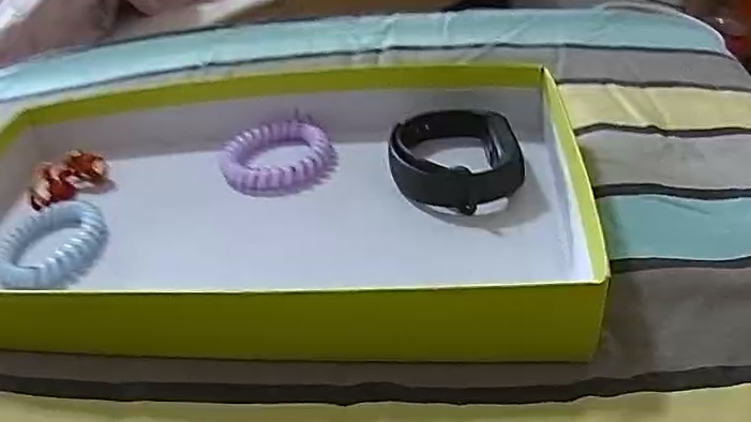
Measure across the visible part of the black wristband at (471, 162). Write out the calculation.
Real size ~ 5.4 cm
Edges: (389, 162), (524, 162)
Size in the image = 524 - 389 = 135 px
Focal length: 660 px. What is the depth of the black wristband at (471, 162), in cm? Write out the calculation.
Distance from the camera = focal length * real size / size in the image = 660 * 5.4 / 135 = 26.4 cm
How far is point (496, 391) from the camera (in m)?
0.197
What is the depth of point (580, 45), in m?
0.372
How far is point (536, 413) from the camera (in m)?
0.189
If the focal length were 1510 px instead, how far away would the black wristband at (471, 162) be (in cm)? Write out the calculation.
Distance from the camera = focal length * real size / size in the image = 1510 * 5.4 / 135 = 60.4 cm
